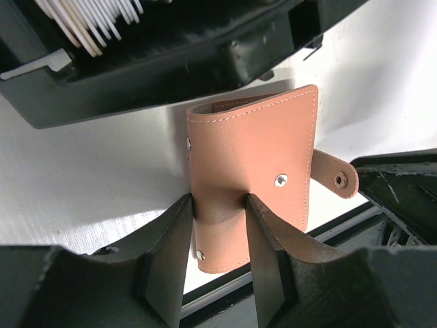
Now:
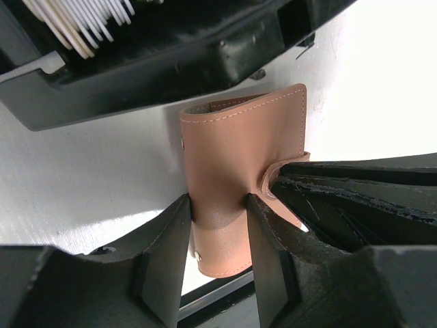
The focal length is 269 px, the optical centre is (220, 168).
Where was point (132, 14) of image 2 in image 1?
[141, 12]
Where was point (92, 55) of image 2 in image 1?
[100, 53]
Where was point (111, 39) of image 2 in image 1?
[119, 38]
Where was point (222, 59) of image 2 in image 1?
[233, 59]
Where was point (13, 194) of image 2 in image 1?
[14, 192]
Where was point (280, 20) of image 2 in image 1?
[290, 21]
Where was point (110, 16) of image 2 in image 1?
[119, 14]
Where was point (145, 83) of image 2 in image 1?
[153, 82]
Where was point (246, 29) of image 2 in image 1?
[258, 30]
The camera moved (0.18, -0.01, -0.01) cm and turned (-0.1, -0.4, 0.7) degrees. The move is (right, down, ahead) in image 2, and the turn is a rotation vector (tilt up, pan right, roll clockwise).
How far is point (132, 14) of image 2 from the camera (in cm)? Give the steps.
In image 1: (141, 12)
Lens distortion: small
Without the rotation = (141, 12) rotated by (0.1, 0.4, -0.7) degrees = (141, 13)
Disparity in x = 141 - 132 = 9 px, too small to triangulate
Depth: about 5.6 cm
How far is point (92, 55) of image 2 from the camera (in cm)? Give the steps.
In image 1: (100, 53)
Lens distortion: small
Without the rotation = (100, 53) rotated by (0.1, 0.4, -0.7) degrees = (101, 54)
Disparity in x = 101 - 92 = 9 px, too small to triangulate
Depth: about 5.6 cm
